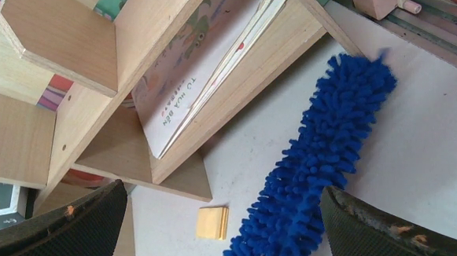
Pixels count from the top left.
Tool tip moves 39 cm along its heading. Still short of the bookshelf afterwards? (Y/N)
N
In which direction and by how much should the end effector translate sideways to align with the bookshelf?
27.1 cm left
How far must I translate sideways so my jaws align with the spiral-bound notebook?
1.8 cm right
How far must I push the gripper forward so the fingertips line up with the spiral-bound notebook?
30.5 cm
